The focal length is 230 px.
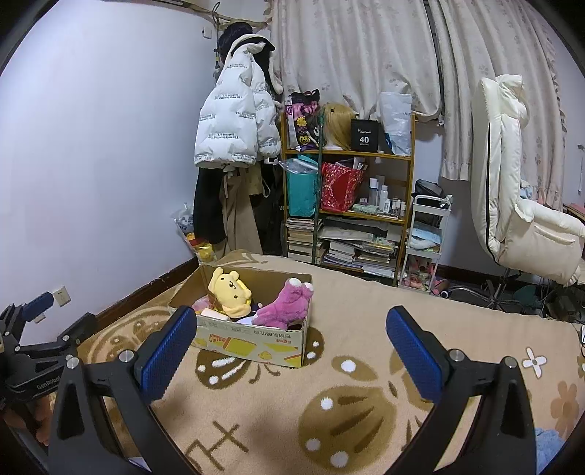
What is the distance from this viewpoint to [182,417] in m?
0.250

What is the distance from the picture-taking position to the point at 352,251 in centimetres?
124.5

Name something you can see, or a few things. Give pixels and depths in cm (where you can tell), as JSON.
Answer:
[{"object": "white trolley", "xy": [426, 241], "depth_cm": 99.6}, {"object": "yellow plush dog", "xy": [230, 294], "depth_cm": 41.3}, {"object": "cream chair", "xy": [519, 205]}, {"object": "wooden shelf", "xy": [365, 215], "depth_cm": 112.6}, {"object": "pink plush toy", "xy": [285, 307], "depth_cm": 33.0}, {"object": "cardboard box", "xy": [252, 344], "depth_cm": 33.9}]

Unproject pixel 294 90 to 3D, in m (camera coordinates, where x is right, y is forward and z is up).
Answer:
(0.013, 1.164, 0.935)

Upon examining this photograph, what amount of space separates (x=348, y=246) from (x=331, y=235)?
11.6cm

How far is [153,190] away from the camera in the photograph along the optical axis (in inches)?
43.46

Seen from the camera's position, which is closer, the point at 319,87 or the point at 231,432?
the point at 231,432

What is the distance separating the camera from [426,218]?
3.858 ft

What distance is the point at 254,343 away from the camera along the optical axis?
0.339m

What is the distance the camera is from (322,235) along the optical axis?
4.145 feet

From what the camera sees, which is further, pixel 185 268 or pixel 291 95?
pixel 185 268

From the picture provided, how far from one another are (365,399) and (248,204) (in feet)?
3.785

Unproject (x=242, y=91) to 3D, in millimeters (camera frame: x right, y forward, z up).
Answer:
(-238, 890, 726)

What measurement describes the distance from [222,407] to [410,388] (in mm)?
318

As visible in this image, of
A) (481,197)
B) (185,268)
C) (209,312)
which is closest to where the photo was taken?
(209,312)

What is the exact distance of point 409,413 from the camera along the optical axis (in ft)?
0.815

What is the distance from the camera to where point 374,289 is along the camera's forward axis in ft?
1.866

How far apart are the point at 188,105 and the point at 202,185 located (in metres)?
0.592
